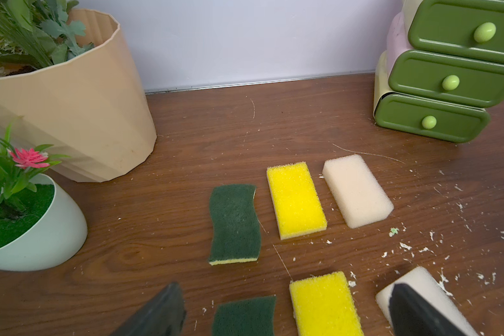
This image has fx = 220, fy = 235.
the pale sponge at (362, 200) max extent	0.112 m
the yellow sponge at (300, 217) max extent	0.111 m
the pale sponge at (362, 200) grip opening	0.074 m
the yellow sponge at (300, 217) grasp width	0.069 m
